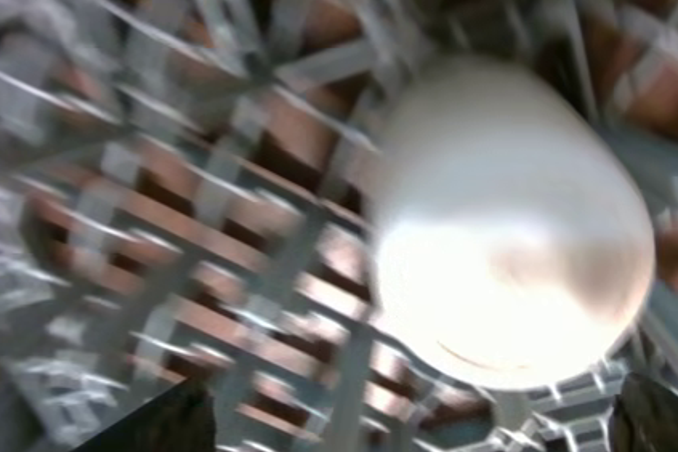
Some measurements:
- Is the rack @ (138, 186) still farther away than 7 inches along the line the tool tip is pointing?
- no
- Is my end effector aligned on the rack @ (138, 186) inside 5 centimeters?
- no
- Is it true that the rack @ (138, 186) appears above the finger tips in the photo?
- yes
